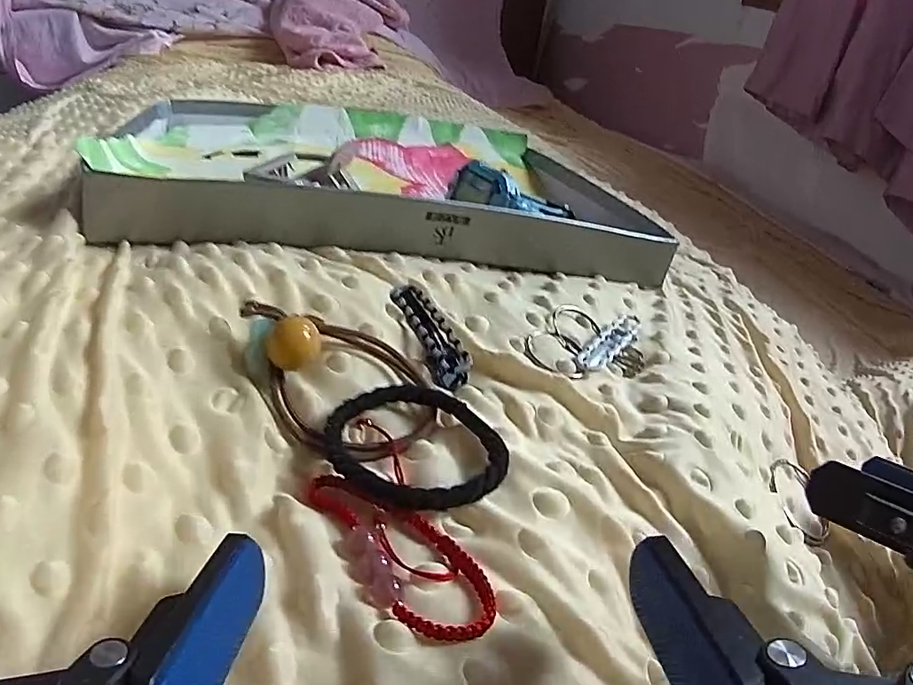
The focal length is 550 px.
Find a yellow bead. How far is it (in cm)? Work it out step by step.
Pixel: (295, 342)
Edge pixels: (265, 343), (320, 343)
Size in pixels = 320 − 265 = 55 px
Actual size ≈ 1.8 cm
Depth = focal length × actual size / size in pixels = 550 × 1.8 / 55 = 18.0 cm
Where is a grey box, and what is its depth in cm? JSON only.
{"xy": [611, 241], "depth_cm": 30.0}
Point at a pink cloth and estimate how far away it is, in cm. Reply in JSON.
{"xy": [320, 21], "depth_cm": 103.2}
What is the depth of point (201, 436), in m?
0.148
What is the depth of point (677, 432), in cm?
19.5
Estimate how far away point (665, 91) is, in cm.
125.9
